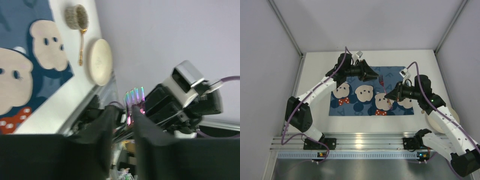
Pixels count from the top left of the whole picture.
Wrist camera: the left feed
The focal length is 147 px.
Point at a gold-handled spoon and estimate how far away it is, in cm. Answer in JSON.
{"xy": [81, 47], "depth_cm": 52.5}
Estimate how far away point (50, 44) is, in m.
0.392
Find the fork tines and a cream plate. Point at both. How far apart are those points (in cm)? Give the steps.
Fork tines: pixel (134, 96), depth ≈ 15.3 cm
Cream plate: pixel (99, 62), depth ≈ 66.2 cm
Difference in the image plane ≈ 17.4 cm
Depth difference = 66.2 - 15.3 = 50.9 cm
Straight-line distance = sqrt(difference in the image plane^2 + depth difference^2) = sqrt(17.4^2 + 50.9^2) = 53.8 cm
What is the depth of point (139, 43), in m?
0.688
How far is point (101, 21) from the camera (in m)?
0.674
